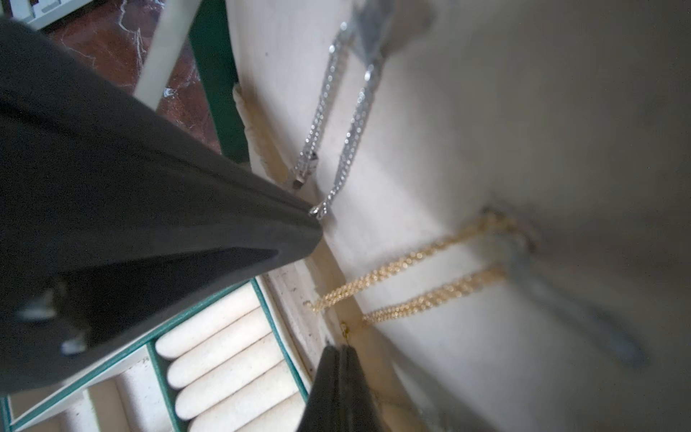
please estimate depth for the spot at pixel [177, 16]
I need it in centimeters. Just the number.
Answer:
8.2
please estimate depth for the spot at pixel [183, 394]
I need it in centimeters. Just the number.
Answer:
14.4
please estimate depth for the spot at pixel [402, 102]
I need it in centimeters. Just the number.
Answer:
4.8
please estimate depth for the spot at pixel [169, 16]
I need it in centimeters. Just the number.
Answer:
8.1
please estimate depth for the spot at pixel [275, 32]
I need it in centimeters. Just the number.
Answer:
7.3
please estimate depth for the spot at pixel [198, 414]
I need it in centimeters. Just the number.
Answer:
14.5
